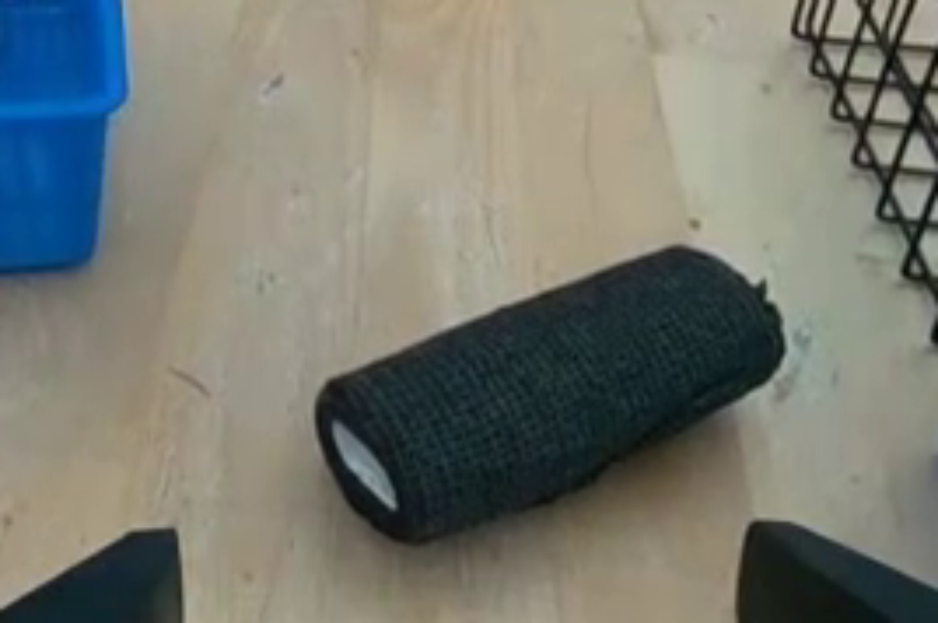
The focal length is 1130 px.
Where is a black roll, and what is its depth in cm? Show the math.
Position in the image: (554, 390)
Edges: (518, 302), (592, 480)
Apparent span = sqrt((592 - 518)**2 + (480 - 302)**2) = 193 px
Actual span ~ 4.2 cm
Distance = focal length * actual span / apparent span = 1130 * 4.2 / 193 = 24.6 cm
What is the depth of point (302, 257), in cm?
30.2
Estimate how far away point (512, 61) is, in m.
0.377
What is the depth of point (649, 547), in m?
0.248
